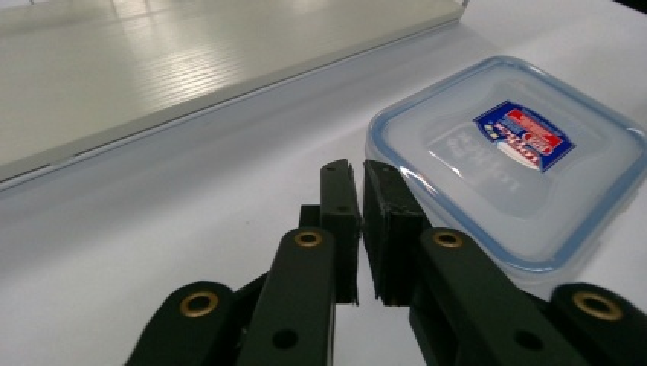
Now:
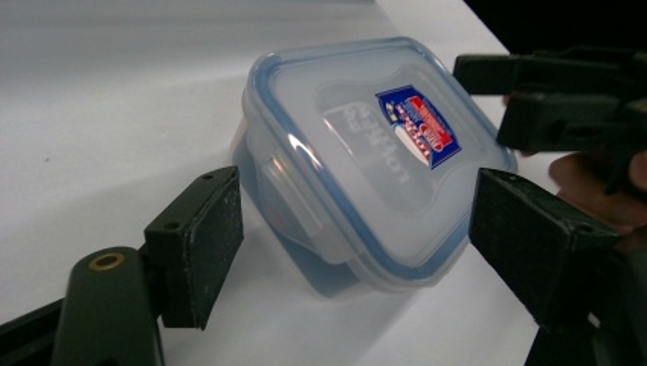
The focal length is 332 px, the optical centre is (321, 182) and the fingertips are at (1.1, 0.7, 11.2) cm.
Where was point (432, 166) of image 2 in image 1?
[543, 170]
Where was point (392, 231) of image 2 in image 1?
[512, 233]
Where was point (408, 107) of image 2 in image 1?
[507, 122]
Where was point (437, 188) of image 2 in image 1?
[552, 188]
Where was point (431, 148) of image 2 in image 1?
[539, 154]
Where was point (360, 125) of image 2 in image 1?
[464, 150]
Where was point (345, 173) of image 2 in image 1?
[458, 192]
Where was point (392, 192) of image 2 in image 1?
[507, 201]
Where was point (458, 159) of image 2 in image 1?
[573, 156]
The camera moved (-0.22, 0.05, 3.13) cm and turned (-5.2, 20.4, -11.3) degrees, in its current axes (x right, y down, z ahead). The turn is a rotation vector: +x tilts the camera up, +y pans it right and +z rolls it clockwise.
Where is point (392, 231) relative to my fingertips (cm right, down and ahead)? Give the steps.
Match in image 1: (512, 233)
Lens distortion: small, but the shift is too small to rely on once the turn is undone
Depth by eye: about 9.4 cm
Right of the camera = (x - centre x) * depth / focal length = (392 - 321) * 9.4 / 332 = 2.0 cm
Down from the camera = (y - centre y) * depth / focal length = (231 - 182) * 9.4 / 332 = 1.4 cm
From the fingertips = (right, down, depth) - fingertips = (2.0, 1.4, 9.4) - (1.1, 0.7, 11.2) = (0.9, 0.7, -1.8) cm
If I closed now, would that point be between the fingertips? yes
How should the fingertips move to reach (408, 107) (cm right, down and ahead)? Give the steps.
Match in image 1: (507, 122)
Lens distortion: small, but the shift is too small to rely on once the turn is undone
Depth by eye: about 13.1 cm
Right of the camera = (x - centre x) * depth / focal length = (408 - 321) * 13.1 / 332 = 3.4 cm
Down from the camera = (y - centre y) * depth / focal length = (107 - 182) * 13.1 / 332 = -3.0 cm
From the fingertips = (right, down, depth) - fingertips = (3.4, -3.0, 13.1) - (1.1, 0.7, 11.2) = (2.3, -3.7, 1.9) cm
If I closed now, would that point be between the fingertips? no
